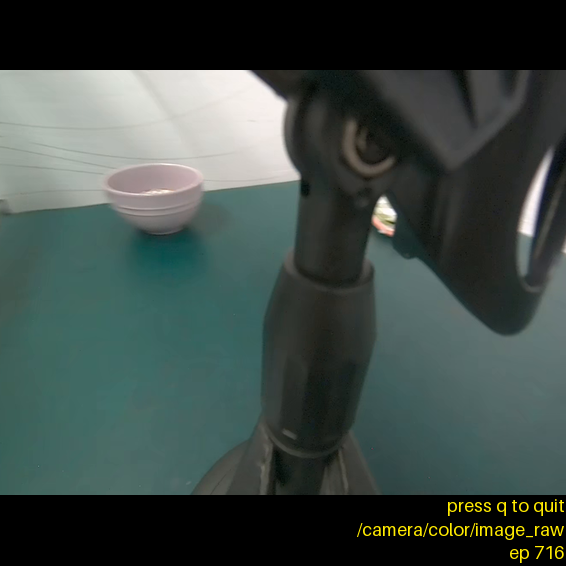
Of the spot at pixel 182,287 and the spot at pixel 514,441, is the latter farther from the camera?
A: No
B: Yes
A: No
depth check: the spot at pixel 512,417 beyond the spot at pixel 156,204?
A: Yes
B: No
B: No
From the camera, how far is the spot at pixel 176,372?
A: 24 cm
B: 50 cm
A: 24 cm
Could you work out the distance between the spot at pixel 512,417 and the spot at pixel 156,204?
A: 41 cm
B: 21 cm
A: 41 cm
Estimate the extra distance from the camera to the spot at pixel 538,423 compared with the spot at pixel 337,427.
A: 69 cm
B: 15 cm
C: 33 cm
B: 15 cm
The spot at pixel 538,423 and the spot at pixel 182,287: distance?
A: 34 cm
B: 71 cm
A: 34 cm
